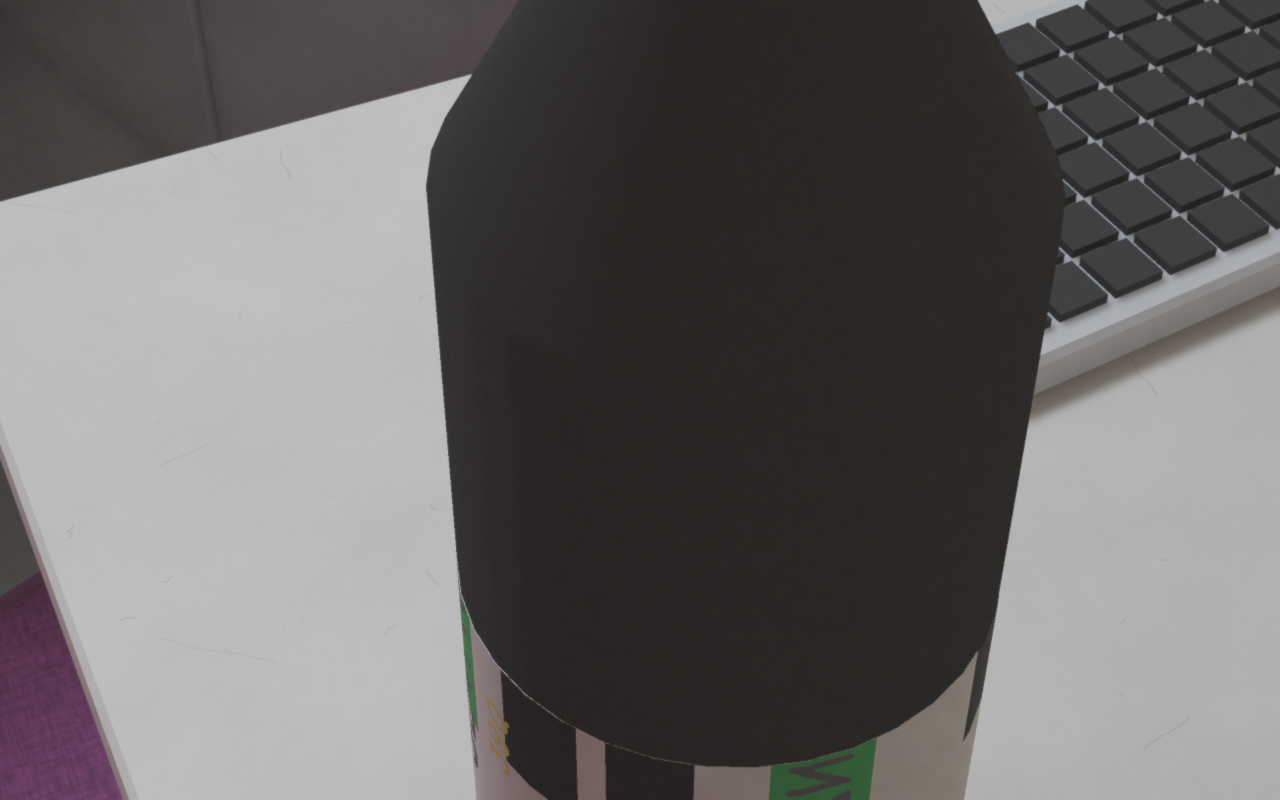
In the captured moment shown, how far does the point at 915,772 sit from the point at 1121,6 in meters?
0.41

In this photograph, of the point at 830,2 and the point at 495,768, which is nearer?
the point at 830,2

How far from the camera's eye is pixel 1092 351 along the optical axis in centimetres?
61.6

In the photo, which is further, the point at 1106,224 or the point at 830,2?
the point at 1106,224

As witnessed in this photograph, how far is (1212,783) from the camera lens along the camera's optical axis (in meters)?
0.53

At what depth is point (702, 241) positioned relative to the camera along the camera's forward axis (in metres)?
0.28

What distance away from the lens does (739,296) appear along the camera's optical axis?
28.3cm

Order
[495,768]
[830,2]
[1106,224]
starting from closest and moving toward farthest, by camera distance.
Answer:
[830,2]
[495,768]
[1106,224]

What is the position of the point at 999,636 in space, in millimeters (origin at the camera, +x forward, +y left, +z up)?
(558, -87, -57)

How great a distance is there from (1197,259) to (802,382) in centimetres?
37.2

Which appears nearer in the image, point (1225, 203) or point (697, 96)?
point (697, 96)

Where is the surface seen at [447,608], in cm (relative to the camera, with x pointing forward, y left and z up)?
(56.4, 4.7, -5.1)

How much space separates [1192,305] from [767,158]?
375 millimetres

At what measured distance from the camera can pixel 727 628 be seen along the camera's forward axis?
318 mm

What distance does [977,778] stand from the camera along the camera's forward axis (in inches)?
20.79

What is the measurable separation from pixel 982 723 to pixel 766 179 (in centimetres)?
28.8

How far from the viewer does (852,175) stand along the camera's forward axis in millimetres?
280

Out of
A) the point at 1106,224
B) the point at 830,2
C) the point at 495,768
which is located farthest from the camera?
the point at 1106,224

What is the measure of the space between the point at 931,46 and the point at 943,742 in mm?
127

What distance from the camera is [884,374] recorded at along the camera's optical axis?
0.29 metres

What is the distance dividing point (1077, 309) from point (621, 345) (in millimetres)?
351

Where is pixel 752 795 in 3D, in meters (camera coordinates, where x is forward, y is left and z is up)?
(0.346, -0.017, -0.060)

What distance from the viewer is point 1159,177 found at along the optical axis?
2.149ft
